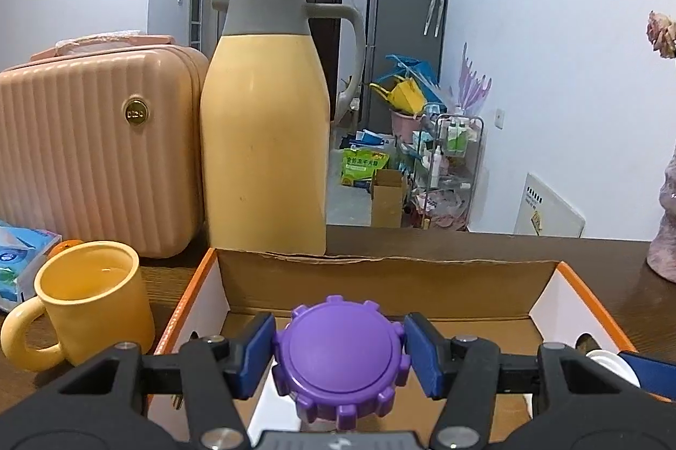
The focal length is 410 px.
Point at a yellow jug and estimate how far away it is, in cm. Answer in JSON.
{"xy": [265, 122], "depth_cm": 36.8}
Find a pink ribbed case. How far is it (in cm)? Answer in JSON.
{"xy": [89, 148], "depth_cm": 35.8}
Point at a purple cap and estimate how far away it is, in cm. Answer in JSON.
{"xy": [340, 367], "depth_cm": 12.5}
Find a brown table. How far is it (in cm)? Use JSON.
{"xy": [667, 320], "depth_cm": 37.0}
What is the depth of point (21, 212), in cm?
38.1
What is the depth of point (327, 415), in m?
0.118
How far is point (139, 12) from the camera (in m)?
2.099
